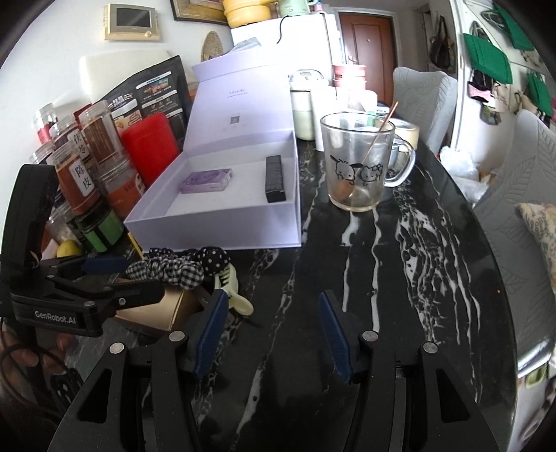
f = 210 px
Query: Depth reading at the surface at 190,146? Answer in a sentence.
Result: That's 37.5 cm.
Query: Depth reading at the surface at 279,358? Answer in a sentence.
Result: That's 15.1 cm.
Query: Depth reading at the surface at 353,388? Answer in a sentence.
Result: That's 12.2 cm.
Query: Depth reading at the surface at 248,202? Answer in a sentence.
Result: That's 30.1 cm.
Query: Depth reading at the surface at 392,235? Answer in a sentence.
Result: That's 21.9 cm.
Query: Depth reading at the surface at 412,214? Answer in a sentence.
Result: That's 23.6 cm.
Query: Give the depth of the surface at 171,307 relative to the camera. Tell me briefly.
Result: Around 15.6 cm.
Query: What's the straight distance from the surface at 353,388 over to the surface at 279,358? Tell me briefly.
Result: 6.4 cm
